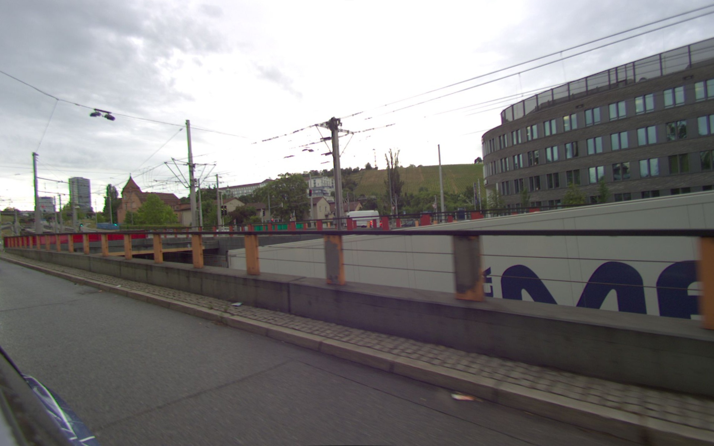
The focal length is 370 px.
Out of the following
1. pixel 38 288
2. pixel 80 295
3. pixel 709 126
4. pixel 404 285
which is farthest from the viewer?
pixel 709 126

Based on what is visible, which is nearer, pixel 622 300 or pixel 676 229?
pixel 676 229

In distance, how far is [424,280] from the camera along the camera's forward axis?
19.8 feet

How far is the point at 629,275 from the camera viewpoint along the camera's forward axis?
14.1 feet

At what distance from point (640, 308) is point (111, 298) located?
36.6ft

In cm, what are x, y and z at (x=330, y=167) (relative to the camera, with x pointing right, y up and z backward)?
(-152, 381, -2659)

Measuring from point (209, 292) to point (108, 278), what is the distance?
582cm

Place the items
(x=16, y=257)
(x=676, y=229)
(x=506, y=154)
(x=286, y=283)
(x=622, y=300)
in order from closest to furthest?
(x=676, y=229) → (x=622, y=300) → (x=286, y=283) → (x=16, y=257) → (x=506, y=154)

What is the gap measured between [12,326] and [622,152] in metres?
55.3

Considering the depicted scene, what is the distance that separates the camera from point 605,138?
45977 mm

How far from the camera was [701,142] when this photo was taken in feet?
129

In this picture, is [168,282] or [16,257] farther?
[16,257]

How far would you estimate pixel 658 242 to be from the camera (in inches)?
163

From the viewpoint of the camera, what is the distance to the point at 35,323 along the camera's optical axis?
25.6 ft

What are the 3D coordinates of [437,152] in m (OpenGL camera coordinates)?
(13.39, 10.45, -57.58)

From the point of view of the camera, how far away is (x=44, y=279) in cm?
1458

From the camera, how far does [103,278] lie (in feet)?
36.8

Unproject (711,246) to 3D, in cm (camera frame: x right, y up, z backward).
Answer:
(374, -26, -386)

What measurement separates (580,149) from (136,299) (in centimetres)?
5376

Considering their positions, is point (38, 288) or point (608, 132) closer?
point (38, 288)

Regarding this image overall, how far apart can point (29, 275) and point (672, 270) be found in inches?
859

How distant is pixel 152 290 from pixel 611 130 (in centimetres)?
5323

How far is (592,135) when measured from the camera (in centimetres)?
4720
